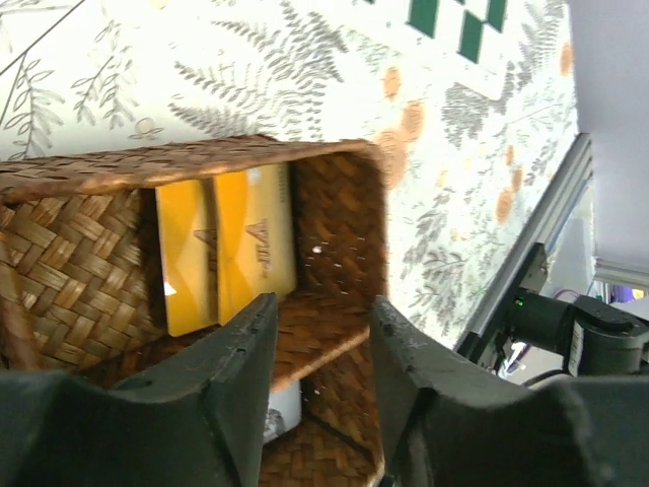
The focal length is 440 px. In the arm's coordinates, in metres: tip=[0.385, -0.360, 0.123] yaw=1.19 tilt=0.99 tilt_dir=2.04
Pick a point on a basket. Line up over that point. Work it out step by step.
Basket: pixel (58, 210)
Where the gripper would land: (196, 263)
Error right in the image ≈ -0.051 m
Error up in the image ≈ 0.029 m
Image right, in the arm's axes = (cos(yaw), sin(yaw)) = (cos(1.19), sin(1.19)) = (0.372, 0.928)
Image up, in the arm's axes = (-sin(yaw), cos(yaw)) = (-0.928, 0.372)
Move = error right × image right + error up × image up = -0.051 × (0.372, 0.928) + 0.029 × (-0.928, 0.372) = (-0.046, -0.037) m
New position = tip + move = (0.385, -0.360) + (-0.046, -0.037) = (0.339, -0.397) m
Distance to move = √((-0.046)² + (-0.037)²) = 0.059 m
Lined up to begin with (within 0.02 m)? 0.059 ≥ 0.02, so no
